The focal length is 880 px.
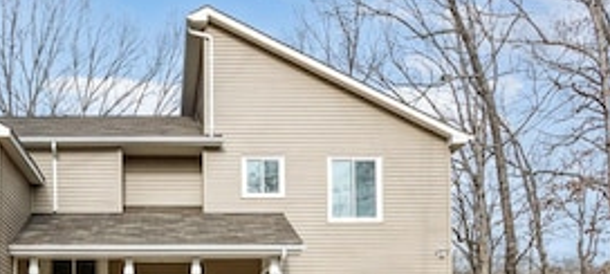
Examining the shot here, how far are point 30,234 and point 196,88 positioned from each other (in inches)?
235

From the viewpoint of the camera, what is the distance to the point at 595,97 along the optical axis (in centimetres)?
2711

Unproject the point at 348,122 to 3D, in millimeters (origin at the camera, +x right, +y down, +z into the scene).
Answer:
(831, -280, 17825)

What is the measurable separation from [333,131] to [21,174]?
620 cm

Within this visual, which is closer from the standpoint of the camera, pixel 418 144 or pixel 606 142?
pixel 418 144

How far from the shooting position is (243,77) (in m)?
17.7

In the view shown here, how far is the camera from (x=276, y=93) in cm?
1775

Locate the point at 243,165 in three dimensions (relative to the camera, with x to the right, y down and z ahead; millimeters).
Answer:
(-1241, 561, 17570)

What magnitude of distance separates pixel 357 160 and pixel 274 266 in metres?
3.06

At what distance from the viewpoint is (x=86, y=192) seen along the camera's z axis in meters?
17.4

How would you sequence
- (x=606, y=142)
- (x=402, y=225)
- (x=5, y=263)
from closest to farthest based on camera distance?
1. (x=5, y=263)
2. (x=402, y=225)
3. (x=606, y=142)

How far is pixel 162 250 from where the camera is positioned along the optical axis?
15.4 metres

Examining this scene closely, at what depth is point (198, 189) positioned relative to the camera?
1821cm

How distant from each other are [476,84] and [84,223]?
1749 centimetres

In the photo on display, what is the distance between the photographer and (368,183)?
17714mm

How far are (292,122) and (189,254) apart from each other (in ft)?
12.2

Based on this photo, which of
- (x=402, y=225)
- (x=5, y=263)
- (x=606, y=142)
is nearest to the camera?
(x=5, y=263)

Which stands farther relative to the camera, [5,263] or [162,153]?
[162,153]

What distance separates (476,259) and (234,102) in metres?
19.7

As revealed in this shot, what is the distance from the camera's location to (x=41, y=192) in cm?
1733

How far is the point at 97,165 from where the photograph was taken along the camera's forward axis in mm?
17468

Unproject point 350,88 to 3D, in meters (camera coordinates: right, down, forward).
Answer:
(0.87, -0.94, 17.82)
